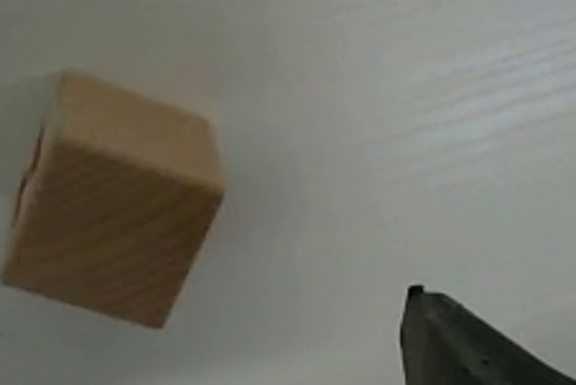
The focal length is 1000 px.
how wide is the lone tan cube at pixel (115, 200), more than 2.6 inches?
No
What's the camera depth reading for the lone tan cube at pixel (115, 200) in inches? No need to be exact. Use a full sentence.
Relative to the camera, the lone tan cube at pixel (115, 200) sits at a depth of 6 inches.
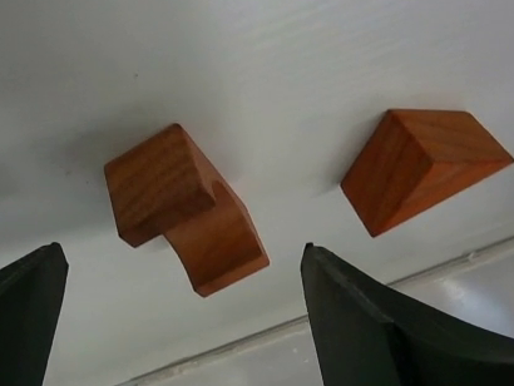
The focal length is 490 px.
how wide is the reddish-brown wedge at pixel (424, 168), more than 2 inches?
No
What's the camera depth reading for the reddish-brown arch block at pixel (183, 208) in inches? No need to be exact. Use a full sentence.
Relative to the camera, the reddish-brown arch block at pixel (183, 208) sits at a depth of 6 inches.
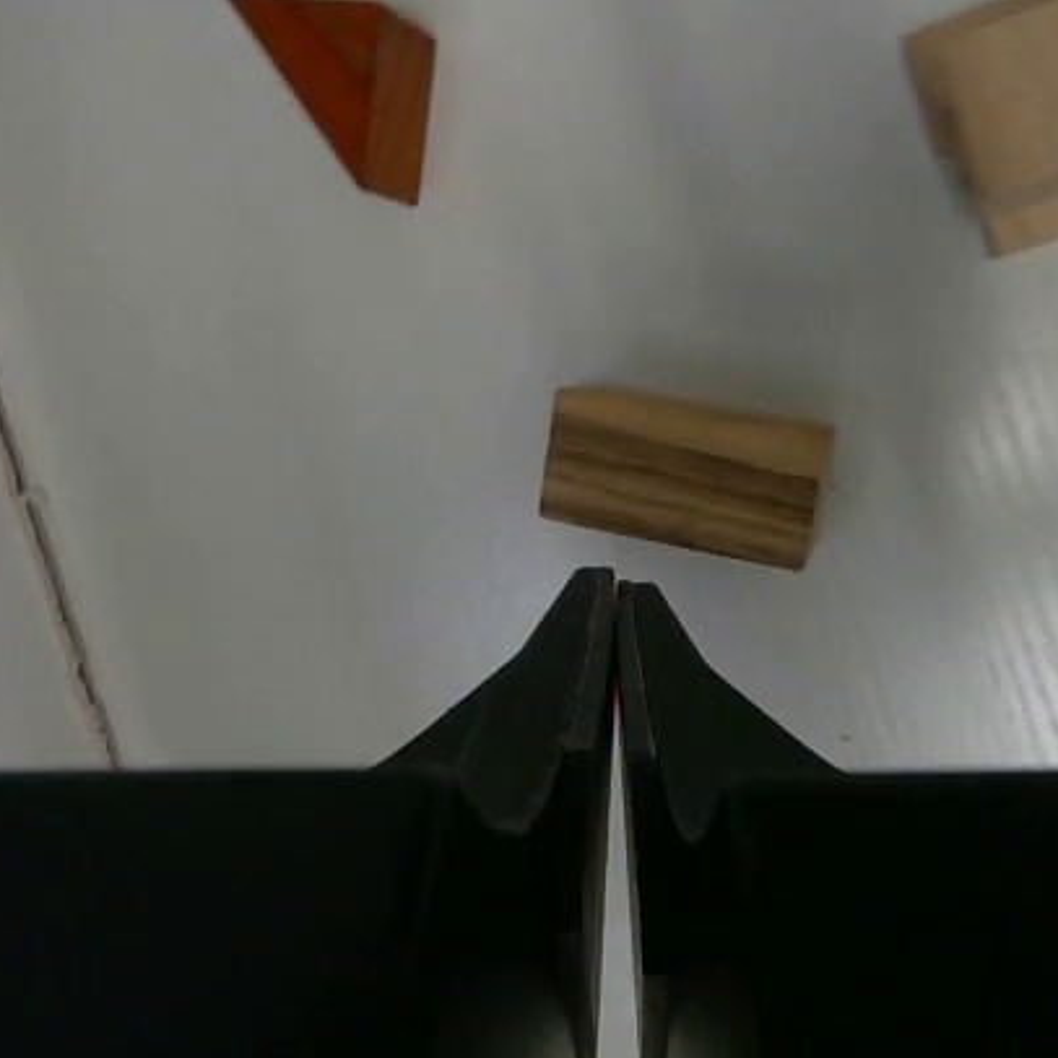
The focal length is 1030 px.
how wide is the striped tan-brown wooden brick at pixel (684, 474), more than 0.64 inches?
Yes
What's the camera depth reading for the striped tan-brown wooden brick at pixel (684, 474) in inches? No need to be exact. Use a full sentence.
Relative to the camera, the striped tan-brown wooden brick at pixel (684, 474) sits at a depth of 9 inches.
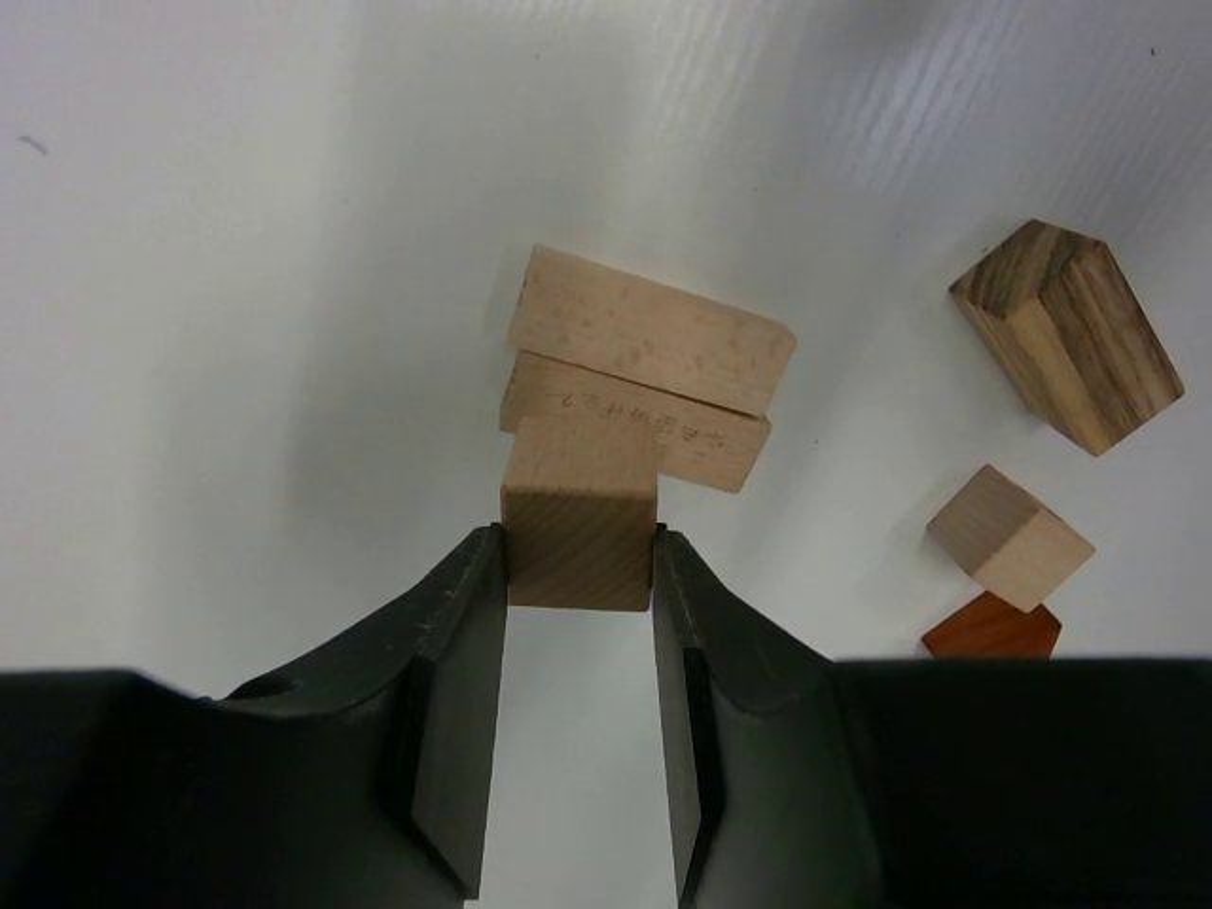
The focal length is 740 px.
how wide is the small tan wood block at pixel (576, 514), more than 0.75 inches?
Yes
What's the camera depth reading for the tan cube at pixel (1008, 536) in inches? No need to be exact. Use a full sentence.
Relative to the camera, the tan cube at pixel (1008, 536) sits at a depth of 9 inches.
